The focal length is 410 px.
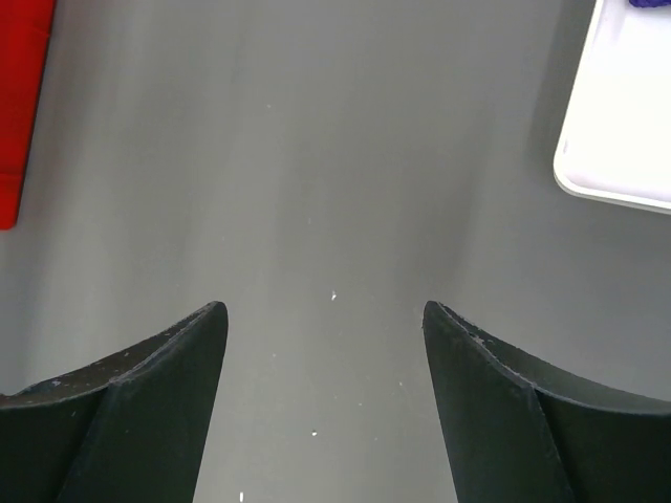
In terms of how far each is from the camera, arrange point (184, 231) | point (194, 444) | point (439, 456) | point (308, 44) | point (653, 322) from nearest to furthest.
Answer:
point (194, 444) → point (653, 322) → point (439, 456) → point (308, 44) → point (184, 231)

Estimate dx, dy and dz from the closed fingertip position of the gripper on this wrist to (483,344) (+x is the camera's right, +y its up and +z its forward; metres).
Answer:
(0.041, -0.002, -0.046)

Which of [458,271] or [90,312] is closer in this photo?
[458,271]

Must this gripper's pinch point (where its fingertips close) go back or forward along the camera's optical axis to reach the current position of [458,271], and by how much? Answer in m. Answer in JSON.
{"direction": "forward", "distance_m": 0.123}

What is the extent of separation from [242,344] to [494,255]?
0.203m

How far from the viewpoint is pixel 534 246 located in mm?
255

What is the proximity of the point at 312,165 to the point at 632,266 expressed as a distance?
21.7 cm

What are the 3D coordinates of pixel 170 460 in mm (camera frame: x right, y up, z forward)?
(-39, -48, 96)

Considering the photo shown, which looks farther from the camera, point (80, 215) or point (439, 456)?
point (80, 215)

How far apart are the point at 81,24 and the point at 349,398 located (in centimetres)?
43.4

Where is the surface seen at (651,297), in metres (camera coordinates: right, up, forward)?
(0.181, -0.024, 0.233)

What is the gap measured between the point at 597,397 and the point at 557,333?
0.205 m

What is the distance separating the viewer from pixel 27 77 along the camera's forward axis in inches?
15.92

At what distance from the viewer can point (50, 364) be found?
1.357 ft

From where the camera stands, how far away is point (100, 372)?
0.083 metres

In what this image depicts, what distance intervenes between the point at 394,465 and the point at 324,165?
0.728 ft

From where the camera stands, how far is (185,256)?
1.157ft

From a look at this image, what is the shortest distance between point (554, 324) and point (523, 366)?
18.8 cm

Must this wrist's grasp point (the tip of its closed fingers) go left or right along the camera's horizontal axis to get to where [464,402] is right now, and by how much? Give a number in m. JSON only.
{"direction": "right", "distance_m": 0.037}

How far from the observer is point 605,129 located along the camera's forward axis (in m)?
0.218

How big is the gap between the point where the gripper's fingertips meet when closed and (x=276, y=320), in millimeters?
179

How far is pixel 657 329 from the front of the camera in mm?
232

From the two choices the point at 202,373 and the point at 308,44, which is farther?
the point at 308,44

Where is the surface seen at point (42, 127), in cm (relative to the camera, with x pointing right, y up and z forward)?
(-30.3, 13.2, 41.9)

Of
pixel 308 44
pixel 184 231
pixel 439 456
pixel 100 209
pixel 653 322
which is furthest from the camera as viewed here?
pixel 100 209

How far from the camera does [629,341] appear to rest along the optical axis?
0.776 ft

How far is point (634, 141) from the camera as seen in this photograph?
21.5cm
